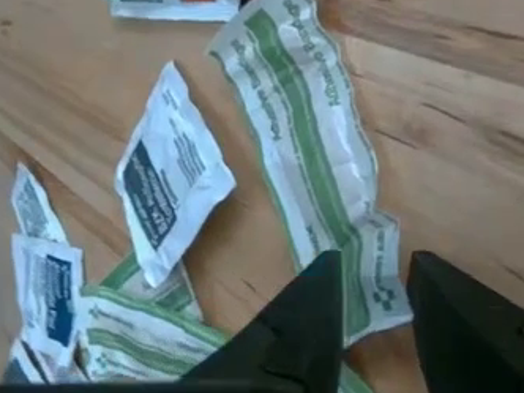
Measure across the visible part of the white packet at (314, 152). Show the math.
True size ≈ 8.6 cm
Edge pixels: (253, 1), (386, 327)
Apparent size = sqrt((386 - 253)^2 + (327 - 1)^2) = 352 px
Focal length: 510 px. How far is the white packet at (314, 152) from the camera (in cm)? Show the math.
Distance = focal length * true size / apparent size = 510 * 8.6 / 352 = 12.5 cm
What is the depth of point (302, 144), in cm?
12.6
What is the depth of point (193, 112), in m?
0.149
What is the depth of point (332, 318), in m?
0.080
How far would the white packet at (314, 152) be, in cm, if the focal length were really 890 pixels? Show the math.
Distance = focal length * true size / apparent size = 890 * 8.6 / 352 = 21.7 cm
